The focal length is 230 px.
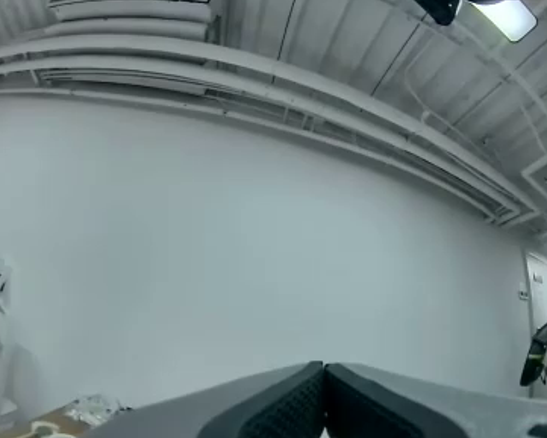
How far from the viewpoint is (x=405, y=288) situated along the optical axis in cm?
135.1

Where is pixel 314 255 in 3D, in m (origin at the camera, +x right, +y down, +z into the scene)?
(0.245, 0.219, 1.360)

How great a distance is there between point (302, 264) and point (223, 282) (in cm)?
45.9

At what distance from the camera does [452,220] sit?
1.75 meters

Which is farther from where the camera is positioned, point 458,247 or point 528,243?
point 528,243

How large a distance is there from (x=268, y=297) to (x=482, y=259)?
210.8cm

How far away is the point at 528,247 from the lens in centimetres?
190.6

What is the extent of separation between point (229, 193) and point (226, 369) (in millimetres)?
1003

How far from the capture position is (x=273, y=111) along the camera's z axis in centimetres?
172.1

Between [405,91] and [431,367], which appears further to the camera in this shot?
[405,91]

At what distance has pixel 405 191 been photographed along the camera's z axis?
5.812 feet

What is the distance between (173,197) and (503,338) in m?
2.98

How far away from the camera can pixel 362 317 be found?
121.6 cm

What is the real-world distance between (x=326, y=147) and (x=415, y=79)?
87.5 cm

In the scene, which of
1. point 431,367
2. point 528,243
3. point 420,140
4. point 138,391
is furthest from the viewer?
point 528,243

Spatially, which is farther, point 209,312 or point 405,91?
point 405,91

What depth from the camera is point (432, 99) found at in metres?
1.48

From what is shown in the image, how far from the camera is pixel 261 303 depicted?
1178mm

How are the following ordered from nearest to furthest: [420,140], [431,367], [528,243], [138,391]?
1. [138,391]
2. [431,367]
3. [420,140]
4. [528,243]

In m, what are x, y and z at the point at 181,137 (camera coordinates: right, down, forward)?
(-0.659, -0.582, 1.615)

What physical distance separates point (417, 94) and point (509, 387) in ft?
9.09

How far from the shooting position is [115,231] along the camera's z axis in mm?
1242

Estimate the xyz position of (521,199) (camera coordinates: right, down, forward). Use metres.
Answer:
(2.397, -0.308, 1.464)
